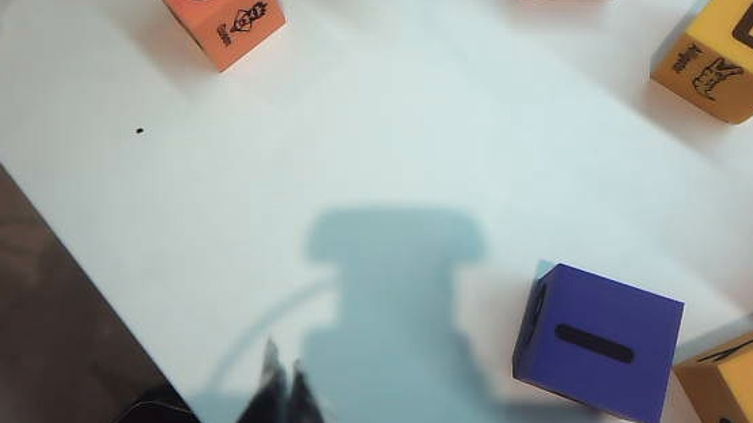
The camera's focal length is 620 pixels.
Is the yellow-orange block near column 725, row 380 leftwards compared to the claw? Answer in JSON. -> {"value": false}
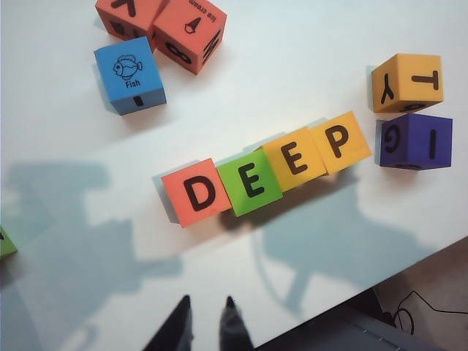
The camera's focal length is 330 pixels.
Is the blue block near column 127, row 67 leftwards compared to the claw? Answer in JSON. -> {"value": true}
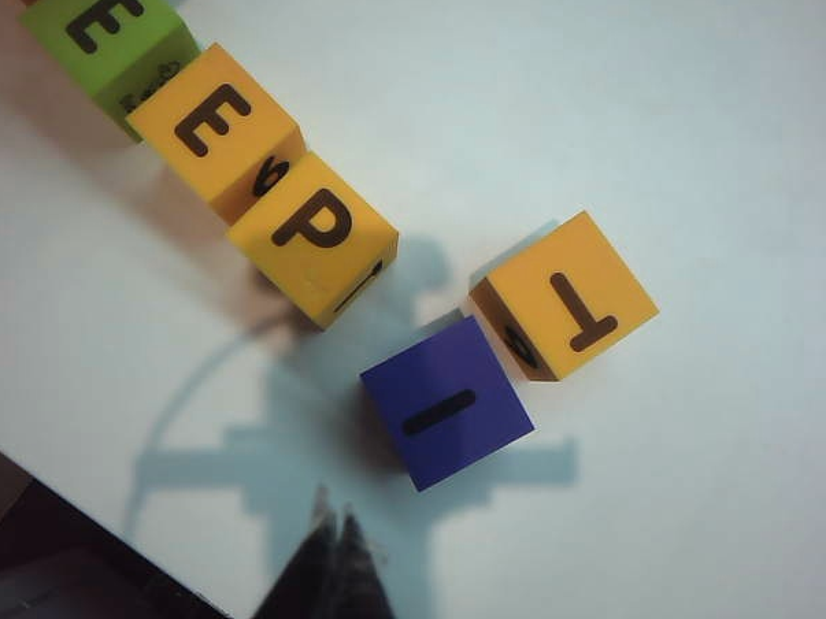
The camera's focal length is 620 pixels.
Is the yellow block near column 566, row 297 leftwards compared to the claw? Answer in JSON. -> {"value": false}
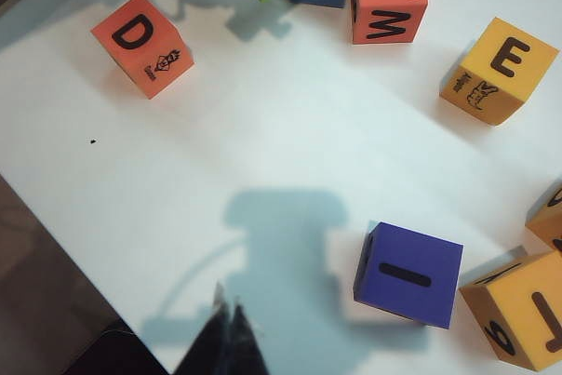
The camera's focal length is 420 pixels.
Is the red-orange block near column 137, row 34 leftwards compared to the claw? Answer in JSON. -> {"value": true}
